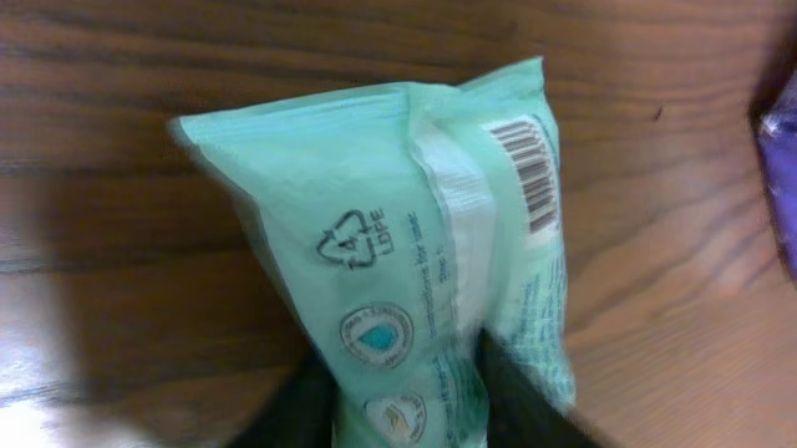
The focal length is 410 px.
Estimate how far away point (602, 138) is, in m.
0.136
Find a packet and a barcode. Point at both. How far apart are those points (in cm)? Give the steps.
Packet: pixel (394, 176), depth ≈ 7.2 cm
Barcode: pixel (518, 135), depth ≈ 8.7 cm
Gap across the image ≈ 2.9 cm
Depth gap = 8.7 - 7.2 = 1.5 cm
Distance = √(gap across the image² + depth gap²) = √(2.9² + 1.5²) = 3.3 cm
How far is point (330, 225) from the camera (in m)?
0.069
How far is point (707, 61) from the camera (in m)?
0.159
